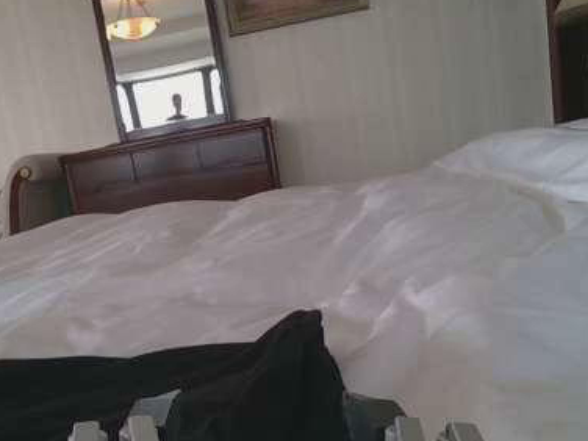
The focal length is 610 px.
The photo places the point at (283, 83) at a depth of 12.0 ft.
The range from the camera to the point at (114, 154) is 10.6 ft.
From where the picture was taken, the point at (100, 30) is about 11.7 ft away.
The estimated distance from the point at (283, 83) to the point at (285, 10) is 1.3 ft.
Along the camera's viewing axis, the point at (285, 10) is 11.8 ft out.
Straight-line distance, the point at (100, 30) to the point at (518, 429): 12.1 ft.
